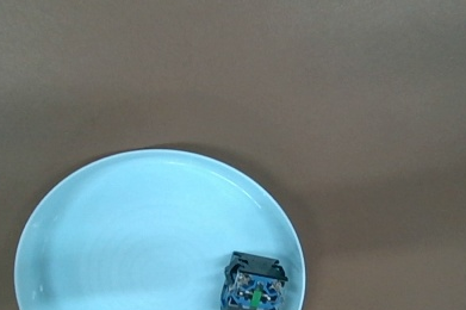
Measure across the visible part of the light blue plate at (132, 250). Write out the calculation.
Real size ≈ 17.8 cm
Edge pixels: (15, 262), (299, 242)
Apparent size = √((299 − 15)² + (262 − 242)²) = 285 px
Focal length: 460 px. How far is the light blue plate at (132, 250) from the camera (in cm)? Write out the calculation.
Distance from the camera = focal length × real size ÷ apparent size = 460 × 17.8 ÷ 285 = 28.7 cm
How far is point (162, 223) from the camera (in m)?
0.30
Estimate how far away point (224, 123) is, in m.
0.28
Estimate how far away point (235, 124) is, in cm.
28.3
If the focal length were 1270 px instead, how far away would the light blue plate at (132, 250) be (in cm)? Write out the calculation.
Distance from the camera = focal length × real size ÷ apparent size = 1270 × 17.8 ÷ 285 = 79.3 cm
